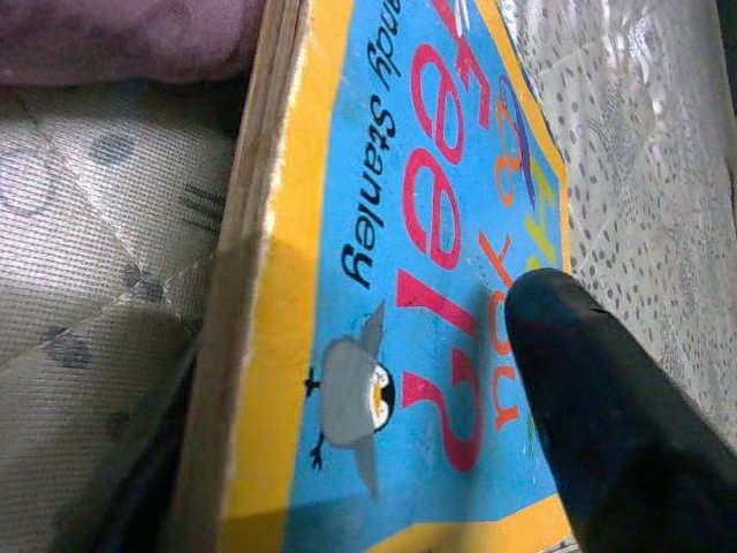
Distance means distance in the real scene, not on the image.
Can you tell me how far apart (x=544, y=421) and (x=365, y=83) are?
6.4cm

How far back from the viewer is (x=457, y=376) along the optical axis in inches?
4.03

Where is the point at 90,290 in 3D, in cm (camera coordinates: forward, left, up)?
(7.8, 4.7, -0.3)

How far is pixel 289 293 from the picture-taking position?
6.1 cm

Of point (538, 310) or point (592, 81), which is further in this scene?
point (592, 81)

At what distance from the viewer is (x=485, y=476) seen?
0.108 m

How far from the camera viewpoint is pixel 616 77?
30.2 cm

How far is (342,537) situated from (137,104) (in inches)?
3.21

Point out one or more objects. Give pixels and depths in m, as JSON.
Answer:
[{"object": "book", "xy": [425, 229], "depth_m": 0.096}]

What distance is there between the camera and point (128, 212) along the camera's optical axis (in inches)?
3.31

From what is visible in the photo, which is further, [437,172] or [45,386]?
[437,172]

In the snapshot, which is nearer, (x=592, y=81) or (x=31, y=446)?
(x=31, y=446)

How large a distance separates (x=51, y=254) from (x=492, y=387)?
97 millimetres

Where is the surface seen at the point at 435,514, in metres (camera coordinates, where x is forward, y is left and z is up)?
(0.090, -0.012, -0.046)

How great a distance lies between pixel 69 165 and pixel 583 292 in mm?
93

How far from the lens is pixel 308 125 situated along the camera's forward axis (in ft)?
0.218

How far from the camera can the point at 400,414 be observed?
0.082 meters

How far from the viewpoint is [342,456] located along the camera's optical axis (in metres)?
0.068
